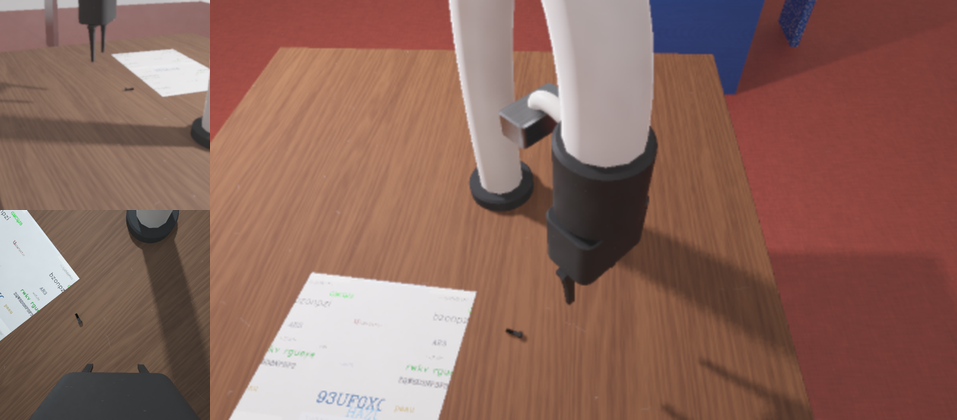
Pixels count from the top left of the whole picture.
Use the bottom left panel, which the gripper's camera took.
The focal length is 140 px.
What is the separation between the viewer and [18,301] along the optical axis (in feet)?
0.885

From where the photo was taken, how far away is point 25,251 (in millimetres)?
266

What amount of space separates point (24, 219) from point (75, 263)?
0.124 m

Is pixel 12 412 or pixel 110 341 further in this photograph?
pixel 12 412

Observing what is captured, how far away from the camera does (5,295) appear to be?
27.1 centimetres

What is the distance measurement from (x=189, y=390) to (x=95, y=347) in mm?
196

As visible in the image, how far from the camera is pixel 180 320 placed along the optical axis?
0.799 ft

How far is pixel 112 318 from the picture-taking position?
255 millimetres

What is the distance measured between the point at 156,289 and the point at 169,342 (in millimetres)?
102

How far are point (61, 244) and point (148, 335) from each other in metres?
0.236

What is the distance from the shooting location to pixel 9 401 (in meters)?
0.277

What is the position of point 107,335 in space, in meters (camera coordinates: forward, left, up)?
(0.257, -0.007, -0.040)

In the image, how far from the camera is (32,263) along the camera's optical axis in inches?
10.44

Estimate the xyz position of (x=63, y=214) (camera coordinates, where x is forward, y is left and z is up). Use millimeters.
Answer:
(258, 76, 186)

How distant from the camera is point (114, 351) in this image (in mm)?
256
